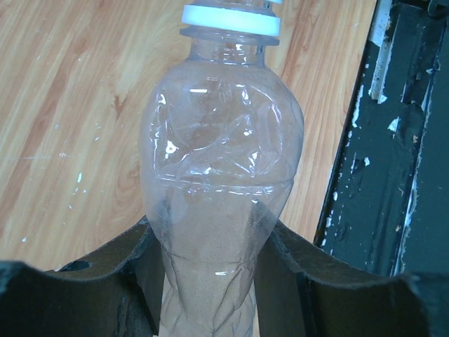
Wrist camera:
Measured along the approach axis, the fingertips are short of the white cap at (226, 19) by 6 mm.
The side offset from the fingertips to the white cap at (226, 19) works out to 5 mm right.
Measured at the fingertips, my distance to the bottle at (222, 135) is 65 mm.
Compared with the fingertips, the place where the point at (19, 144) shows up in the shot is higher.
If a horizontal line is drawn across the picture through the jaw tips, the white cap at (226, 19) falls above it.
